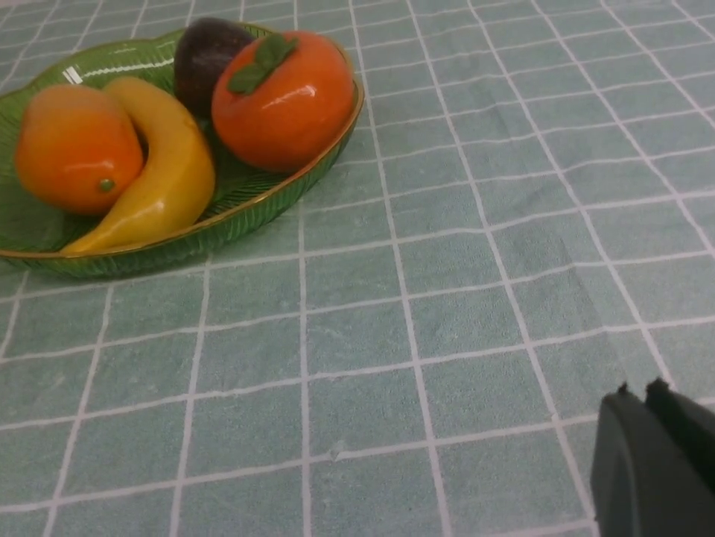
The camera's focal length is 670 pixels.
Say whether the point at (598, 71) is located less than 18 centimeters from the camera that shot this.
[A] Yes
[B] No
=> B
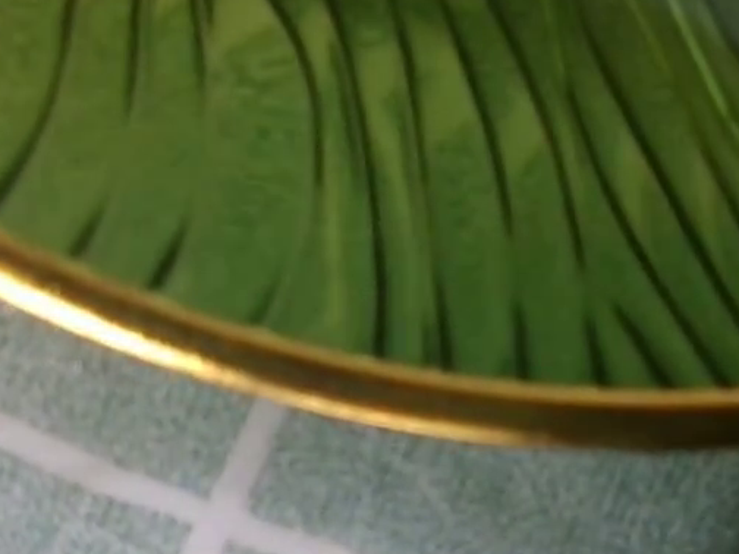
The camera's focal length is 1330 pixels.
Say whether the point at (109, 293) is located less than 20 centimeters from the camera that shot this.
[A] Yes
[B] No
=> A
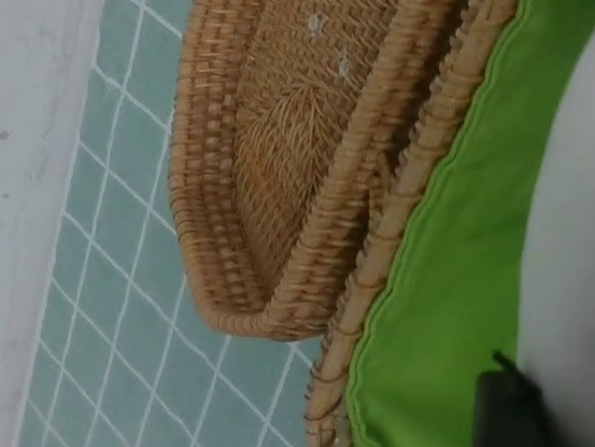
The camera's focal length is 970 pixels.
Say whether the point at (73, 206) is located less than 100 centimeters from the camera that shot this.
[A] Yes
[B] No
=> A
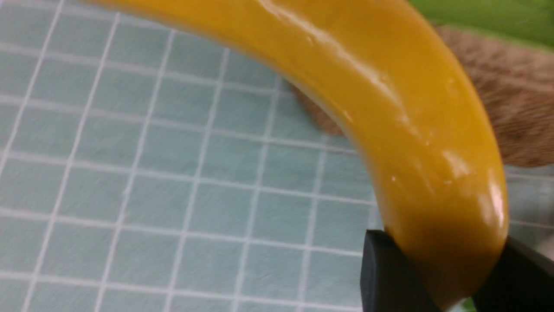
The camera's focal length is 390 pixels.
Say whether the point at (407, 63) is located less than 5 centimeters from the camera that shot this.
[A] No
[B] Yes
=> A
